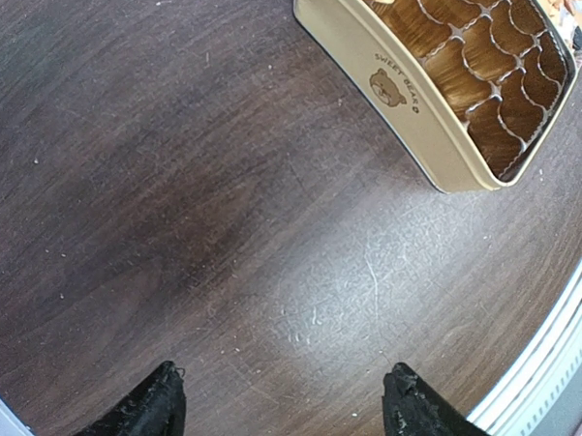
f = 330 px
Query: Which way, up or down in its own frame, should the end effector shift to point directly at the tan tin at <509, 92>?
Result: up
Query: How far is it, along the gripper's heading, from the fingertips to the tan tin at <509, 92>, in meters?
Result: roughly 0.135 m
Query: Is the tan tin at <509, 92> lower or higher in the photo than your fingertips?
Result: higher
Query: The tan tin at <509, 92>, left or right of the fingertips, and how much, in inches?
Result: right 6.2 in
